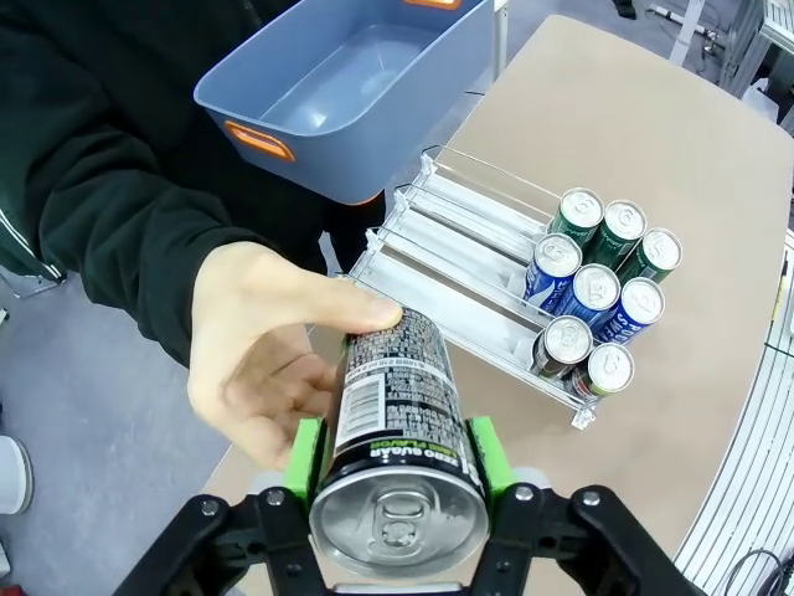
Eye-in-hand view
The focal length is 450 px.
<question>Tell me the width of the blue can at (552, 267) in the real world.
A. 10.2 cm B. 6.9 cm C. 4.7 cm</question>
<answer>C</answer>
